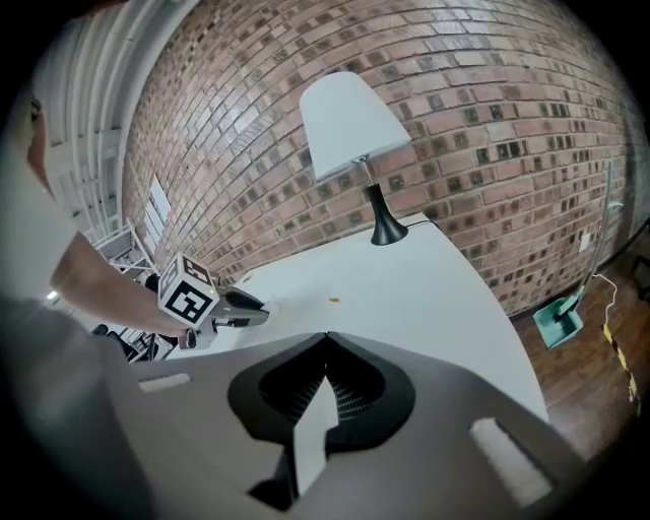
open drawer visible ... no
